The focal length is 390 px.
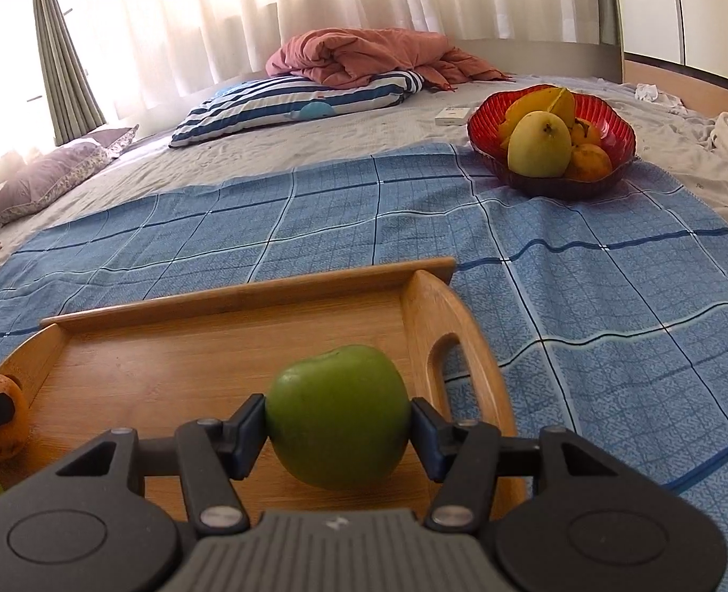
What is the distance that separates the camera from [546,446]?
7.9cm

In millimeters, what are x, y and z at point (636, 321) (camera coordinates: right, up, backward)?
(182, -15, -219)

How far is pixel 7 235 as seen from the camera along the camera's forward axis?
0.801 metres

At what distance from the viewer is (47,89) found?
3.349ft

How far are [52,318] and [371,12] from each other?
1.450m

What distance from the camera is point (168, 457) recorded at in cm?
8.0

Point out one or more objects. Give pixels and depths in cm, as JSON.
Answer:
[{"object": "blue checked blanket", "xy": [583, 298], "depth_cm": 23.9}, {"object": "green apple", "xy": [340, 415], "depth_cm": 11.3}]

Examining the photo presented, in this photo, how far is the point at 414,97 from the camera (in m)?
0.950

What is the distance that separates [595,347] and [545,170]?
231 mm

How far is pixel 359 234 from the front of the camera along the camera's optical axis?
35.8cm

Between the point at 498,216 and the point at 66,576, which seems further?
the point at 498,216

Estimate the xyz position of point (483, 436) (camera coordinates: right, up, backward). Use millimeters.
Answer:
(29, -33, -87)

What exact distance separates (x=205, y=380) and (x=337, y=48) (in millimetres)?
903

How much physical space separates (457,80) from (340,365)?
126.0cm

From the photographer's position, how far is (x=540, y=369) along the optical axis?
0.193m

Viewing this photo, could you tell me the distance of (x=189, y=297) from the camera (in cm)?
27.5

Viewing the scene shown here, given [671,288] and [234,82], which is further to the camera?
[234,82]

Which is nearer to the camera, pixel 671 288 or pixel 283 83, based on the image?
pixel 671 288
